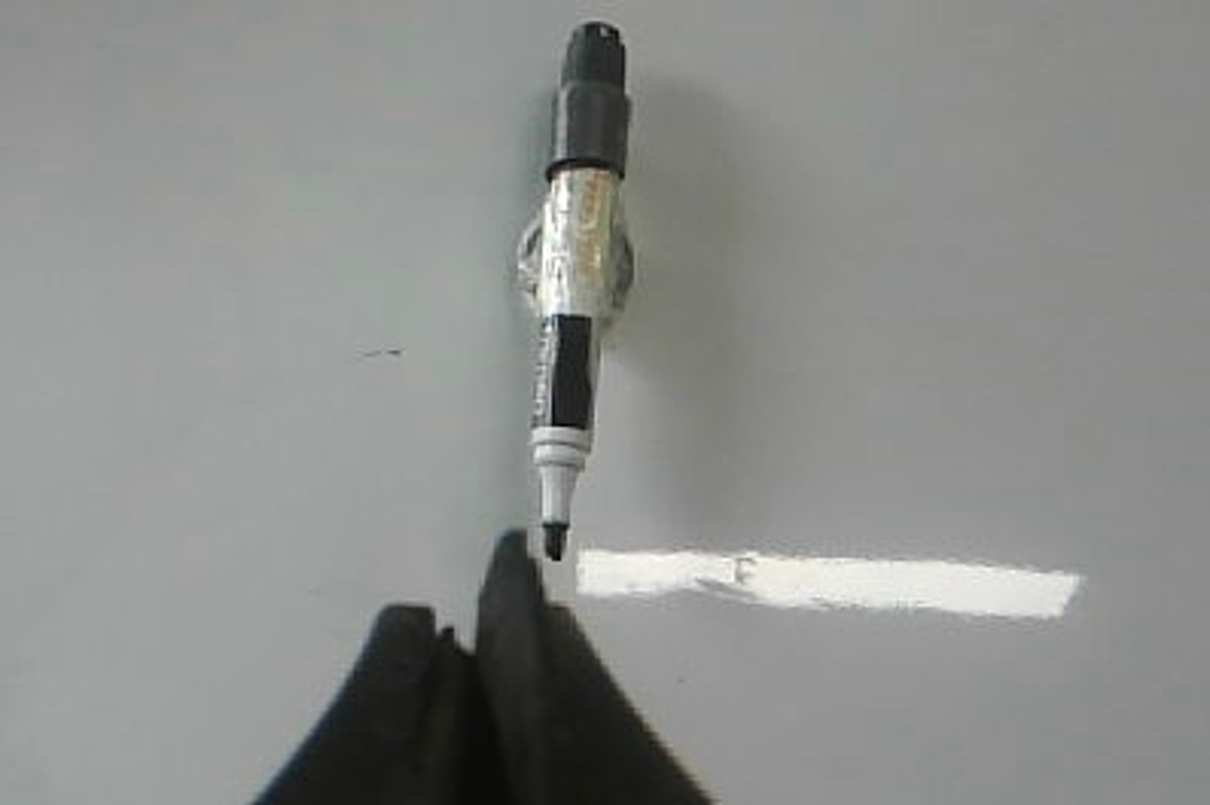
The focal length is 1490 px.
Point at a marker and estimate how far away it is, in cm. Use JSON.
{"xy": [577, 257], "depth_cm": 36.3}
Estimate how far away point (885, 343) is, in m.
0.384
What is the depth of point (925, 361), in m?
0.383
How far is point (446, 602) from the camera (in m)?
0.369
